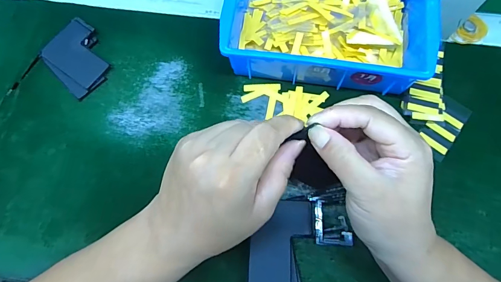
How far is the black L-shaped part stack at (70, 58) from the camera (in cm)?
37.5
